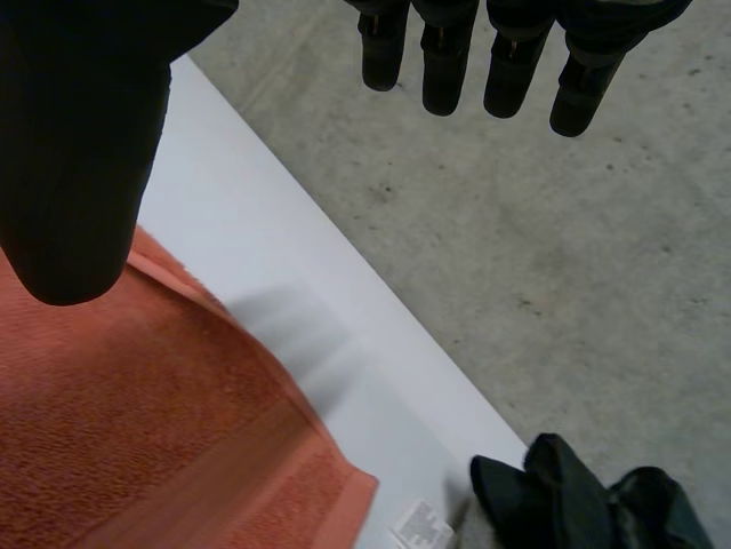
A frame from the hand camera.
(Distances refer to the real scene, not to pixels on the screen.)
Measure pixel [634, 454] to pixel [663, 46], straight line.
Around 415 mm, point to point.
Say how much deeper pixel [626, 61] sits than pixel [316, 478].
Depth difference is 208 mm.
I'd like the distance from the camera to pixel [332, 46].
It's 529 mm away.
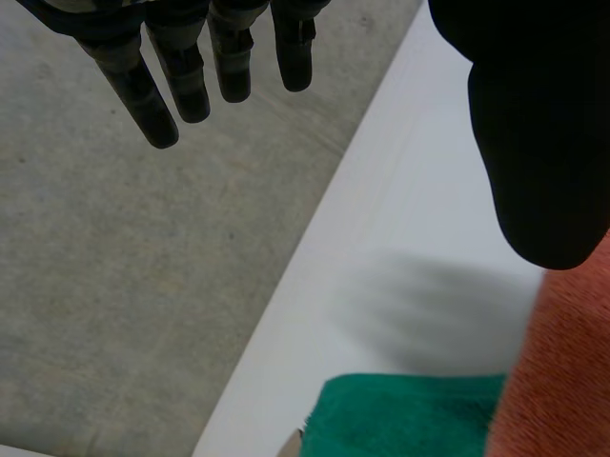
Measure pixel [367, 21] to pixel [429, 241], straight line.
Around 445 mm, point to point.
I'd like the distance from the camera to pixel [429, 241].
It's 362 mm away.
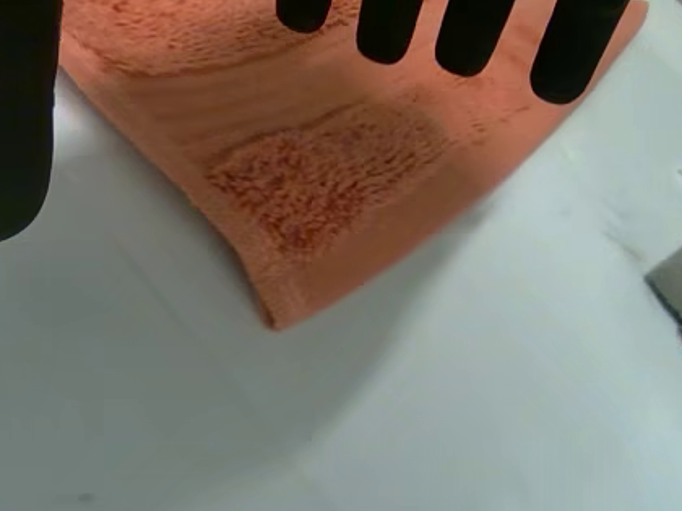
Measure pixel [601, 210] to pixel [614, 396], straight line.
Around 76 mm, point to point.
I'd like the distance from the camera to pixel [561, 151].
It's 243 mm away.
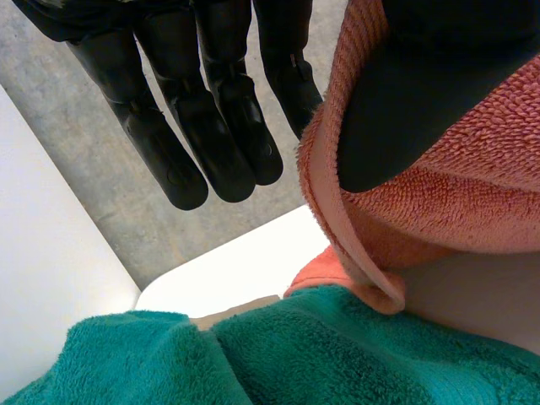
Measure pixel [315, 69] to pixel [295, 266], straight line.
Around 325 mm, point to point.
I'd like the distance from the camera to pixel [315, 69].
It's 549 mm away.
